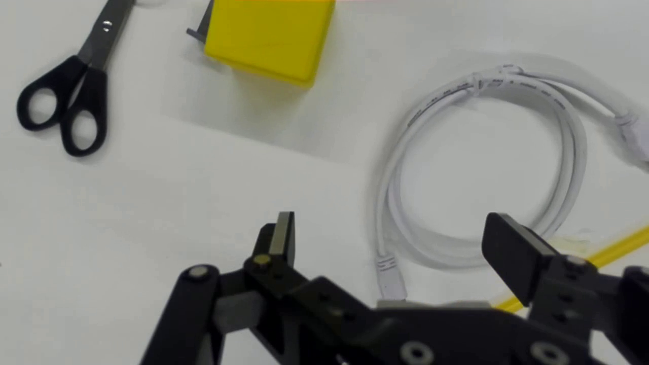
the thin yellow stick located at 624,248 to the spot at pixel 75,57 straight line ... 35.8 cm
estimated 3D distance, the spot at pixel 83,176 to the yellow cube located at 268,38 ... 15.3 cm
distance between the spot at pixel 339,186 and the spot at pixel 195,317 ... 14.1 cm
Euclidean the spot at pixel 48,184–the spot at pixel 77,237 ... 3.7 cm
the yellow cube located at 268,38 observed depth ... 15.2 cm
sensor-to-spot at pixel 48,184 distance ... 21.8 cm
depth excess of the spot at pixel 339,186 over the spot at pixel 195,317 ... 13.0 cm
